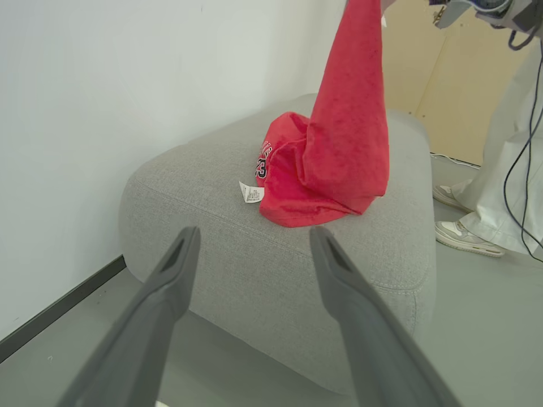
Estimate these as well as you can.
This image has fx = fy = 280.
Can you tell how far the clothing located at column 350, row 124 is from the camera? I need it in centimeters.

33.6

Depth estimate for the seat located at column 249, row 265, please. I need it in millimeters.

402

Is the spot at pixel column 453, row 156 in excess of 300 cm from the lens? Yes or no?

no

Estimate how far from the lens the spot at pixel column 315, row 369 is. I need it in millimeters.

421

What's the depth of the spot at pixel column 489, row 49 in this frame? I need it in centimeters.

142.7

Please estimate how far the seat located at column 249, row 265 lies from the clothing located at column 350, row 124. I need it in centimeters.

23.6

